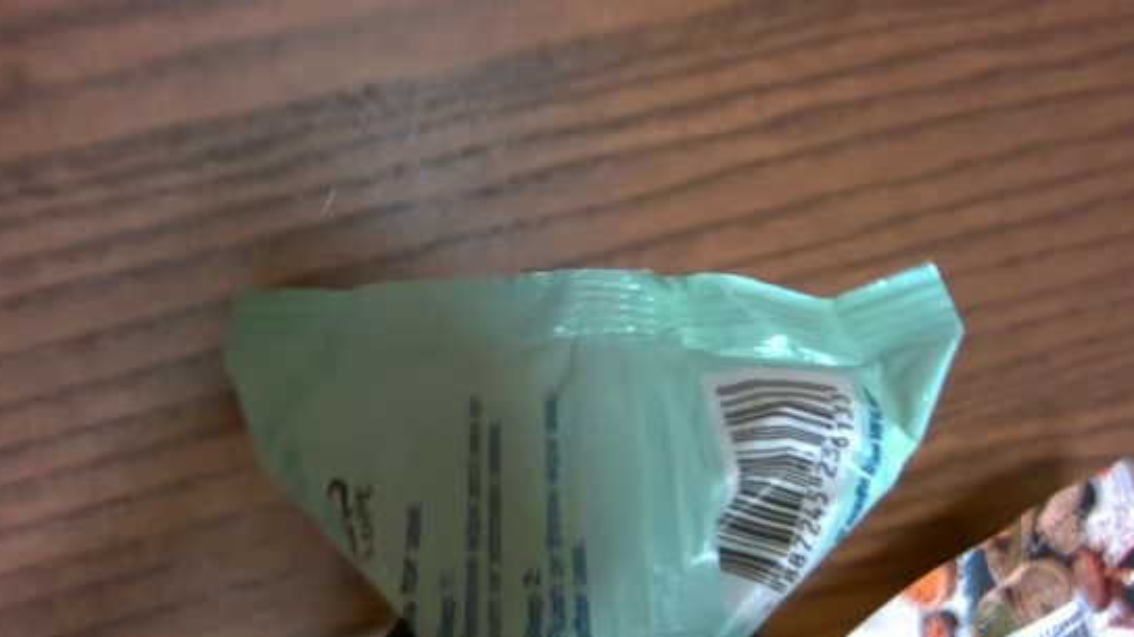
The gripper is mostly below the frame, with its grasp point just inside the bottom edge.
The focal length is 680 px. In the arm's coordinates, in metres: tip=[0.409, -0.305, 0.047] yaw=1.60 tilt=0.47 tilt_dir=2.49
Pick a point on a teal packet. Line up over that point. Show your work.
Teal packet: pixel (583, 450)
Where the gripper would land: (549, 617)
Offset right in the picture ≈ 0.001 m
Offset up in the picture ≈ 0.026 m
Picture right, in the arm's axes = (cos(yaw), sin(yaw)) = (cos(1.60), sin(1.60)) = (-0.029, 1.000)
Picture up, in the arm's axes = (-sin(yaw), cos(yaw)) = (-1.000, -0.029)
Move = offset right × picture right + offset up × picture up = 0.001 × (-0.029, 1.000) + 0.026 × (-1.000, -0.029) = (-0.026, 0.000) m
New position = tip + move = (0.409, -0.305) + (-0.026, 0.000) = (0.383, -0.305) m
Distance to move = √((-0.026)² + 0.000²) = 0.026 m
Already lined up (within 0.02 m)? 0.026 ≥ 0.02, so no
